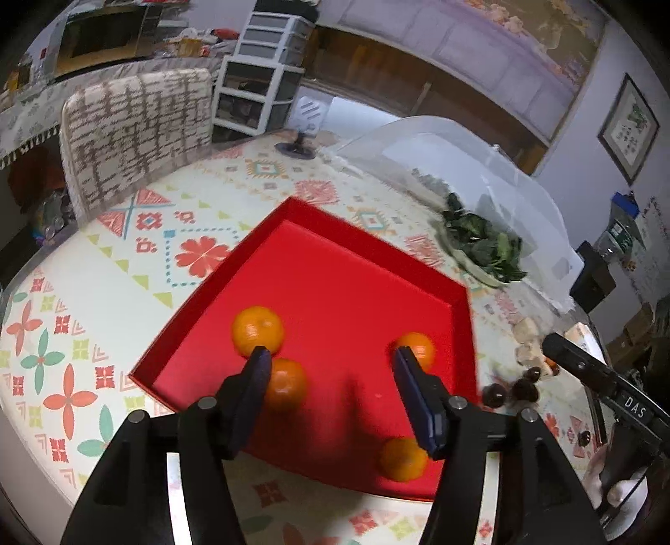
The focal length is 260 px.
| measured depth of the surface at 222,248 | 232 millimetres |
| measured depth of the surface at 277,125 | 1282 millimetres |
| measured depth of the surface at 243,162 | 362 millimetres |
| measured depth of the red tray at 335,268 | 267 millimetres |
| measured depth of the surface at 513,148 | 1120 millimetres |
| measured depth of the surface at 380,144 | 462 millimetres |
